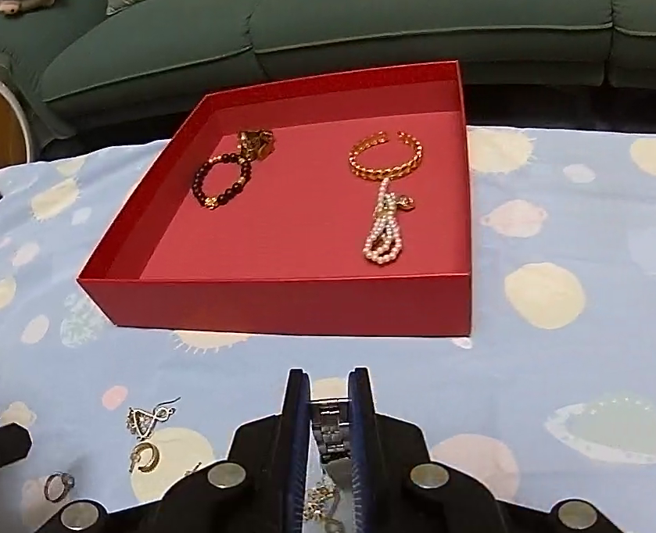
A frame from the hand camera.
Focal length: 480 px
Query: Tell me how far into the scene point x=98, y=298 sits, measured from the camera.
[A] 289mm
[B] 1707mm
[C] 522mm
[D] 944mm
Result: A
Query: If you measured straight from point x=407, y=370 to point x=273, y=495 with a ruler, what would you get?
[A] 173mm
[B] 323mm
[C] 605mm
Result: A
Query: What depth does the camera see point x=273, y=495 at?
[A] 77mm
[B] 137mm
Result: A
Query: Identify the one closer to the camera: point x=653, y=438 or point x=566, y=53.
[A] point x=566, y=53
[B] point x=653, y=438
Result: B
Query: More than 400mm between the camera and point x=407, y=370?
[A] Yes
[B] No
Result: B
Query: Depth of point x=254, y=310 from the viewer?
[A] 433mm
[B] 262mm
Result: B
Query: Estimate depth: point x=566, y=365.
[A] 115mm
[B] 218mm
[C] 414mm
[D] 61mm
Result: B
